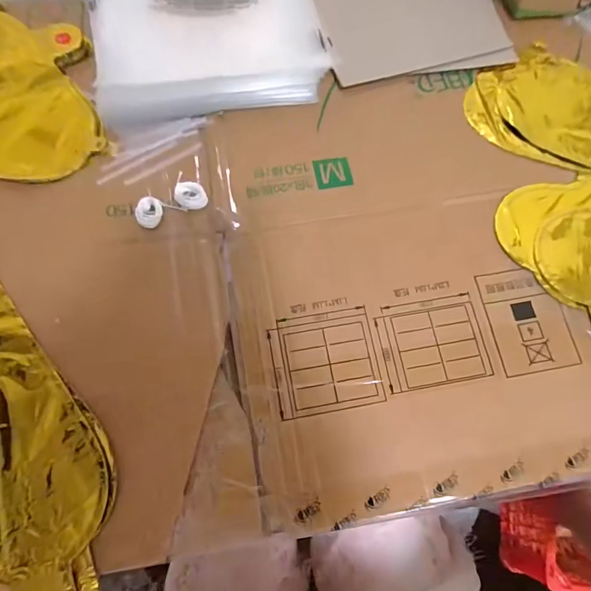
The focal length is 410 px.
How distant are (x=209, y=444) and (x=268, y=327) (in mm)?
100

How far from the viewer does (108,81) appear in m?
0.429

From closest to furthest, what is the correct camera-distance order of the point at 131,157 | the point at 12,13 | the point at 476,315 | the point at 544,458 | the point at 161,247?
the point at 544,458, the point at 476,315, the point at 161,247, the point at 131,157, the point at 12,13

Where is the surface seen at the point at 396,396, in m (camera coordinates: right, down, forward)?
(0.079, 0.079, 0.312)

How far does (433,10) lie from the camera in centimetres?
50.1

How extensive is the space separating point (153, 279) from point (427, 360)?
0.769 feet

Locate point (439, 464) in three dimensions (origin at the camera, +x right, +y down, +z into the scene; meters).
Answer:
(0.108, 0.127, 0.293)

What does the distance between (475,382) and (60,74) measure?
49.1 cm

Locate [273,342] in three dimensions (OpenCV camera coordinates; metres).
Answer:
(-0.017, 0.040, 0.332)

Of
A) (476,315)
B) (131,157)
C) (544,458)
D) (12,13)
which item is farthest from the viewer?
(12,13)

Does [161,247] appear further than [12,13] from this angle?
No

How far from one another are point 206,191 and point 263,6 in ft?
0.767

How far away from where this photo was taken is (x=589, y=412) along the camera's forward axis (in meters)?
0.303

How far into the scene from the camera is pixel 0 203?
0.393 meters

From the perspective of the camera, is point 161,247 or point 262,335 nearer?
point 262,335

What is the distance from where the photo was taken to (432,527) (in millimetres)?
390

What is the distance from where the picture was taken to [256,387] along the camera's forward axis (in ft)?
1.042

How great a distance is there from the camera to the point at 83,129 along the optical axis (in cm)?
42.3

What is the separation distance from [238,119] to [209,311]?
0.202 metres

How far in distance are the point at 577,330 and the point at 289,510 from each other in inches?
10.74

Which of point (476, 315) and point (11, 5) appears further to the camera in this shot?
point (11, 5)

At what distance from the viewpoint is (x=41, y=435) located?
0.996 feet

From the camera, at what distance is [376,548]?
36.5cm
